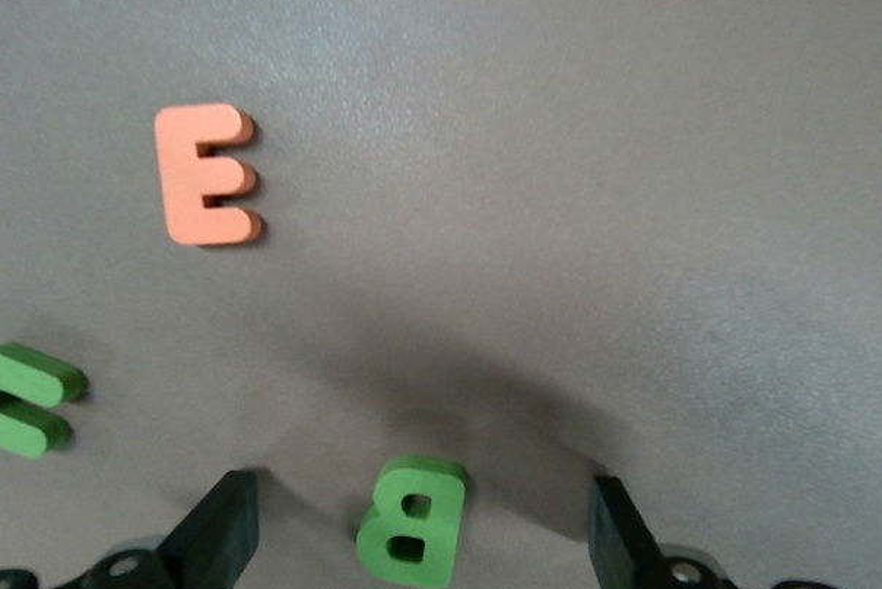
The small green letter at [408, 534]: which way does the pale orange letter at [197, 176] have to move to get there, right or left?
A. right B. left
A. right
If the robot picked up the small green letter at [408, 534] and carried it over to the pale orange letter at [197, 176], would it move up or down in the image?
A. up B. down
A. up
